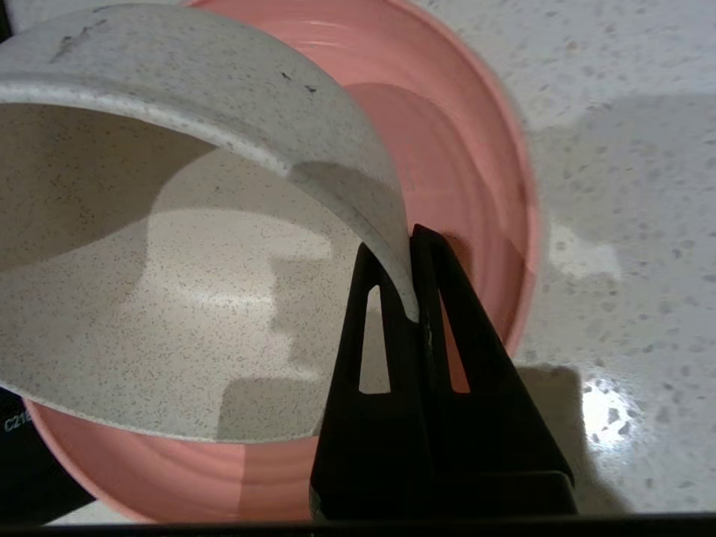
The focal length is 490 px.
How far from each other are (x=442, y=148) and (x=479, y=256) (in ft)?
0.138

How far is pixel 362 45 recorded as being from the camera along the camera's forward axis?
0.188 metres

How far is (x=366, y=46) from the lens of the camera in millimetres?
187

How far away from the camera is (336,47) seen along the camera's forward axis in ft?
0.629

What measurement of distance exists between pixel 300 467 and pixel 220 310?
6.4 centimetres

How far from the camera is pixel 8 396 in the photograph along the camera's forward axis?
0.207 metres

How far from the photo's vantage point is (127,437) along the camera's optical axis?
18.0 centimetres

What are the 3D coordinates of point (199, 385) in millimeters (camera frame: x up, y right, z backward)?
(-41, -56, -168)

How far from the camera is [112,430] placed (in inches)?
7.07

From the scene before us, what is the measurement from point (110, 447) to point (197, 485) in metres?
0.035

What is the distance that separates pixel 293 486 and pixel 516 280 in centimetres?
10.7

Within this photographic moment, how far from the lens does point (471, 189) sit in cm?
17.1

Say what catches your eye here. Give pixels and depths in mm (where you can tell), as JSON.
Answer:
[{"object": "speckled countertop", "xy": [686, 283]}, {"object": "pink plate", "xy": [470, 164], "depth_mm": 172}, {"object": "cream-white speckled bowl", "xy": [106, 283]}]

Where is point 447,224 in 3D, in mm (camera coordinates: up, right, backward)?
(16, 32, -175)

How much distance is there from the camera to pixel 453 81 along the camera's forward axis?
0.563ft
